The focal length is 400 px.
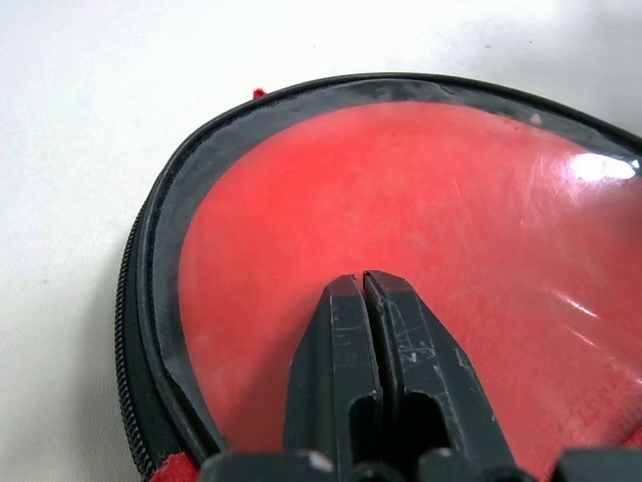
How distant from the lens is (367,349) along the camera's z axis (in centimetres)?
6.6

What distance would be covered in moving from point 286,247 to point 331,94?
0.08 meters

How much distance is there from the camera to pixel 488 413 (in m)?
0.06

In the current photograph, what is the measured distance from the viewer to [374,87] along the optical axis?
0.16m

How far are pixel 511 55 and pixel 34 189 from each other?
264mm

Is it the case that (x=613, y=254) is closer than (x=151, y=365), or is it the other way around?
(x=151, y=365)

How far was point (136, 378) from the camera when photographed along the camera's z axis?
0.08 m

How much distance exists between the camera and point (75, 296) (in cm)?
12.5

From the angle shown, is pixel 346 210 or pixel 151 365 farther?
pixel 346 210

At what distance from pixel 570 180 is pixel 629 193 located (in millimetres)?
19

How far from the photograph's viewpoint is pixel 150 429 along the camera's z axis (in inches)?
2.97

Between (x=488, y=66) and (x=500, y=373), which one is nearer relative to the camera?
(x=500, y=373)

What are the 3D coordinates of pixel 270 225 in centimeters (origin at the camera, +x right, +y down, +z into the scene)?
(-1.6, -0.6, 12.0)

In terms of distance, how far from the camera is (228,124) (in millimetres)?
142

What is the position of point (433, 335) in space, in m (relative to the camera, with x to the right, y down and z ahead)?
(0.020, 0.016, 0.069)

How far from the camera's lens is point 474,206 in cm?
13.1

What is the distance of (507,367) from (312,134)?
0.10 meters

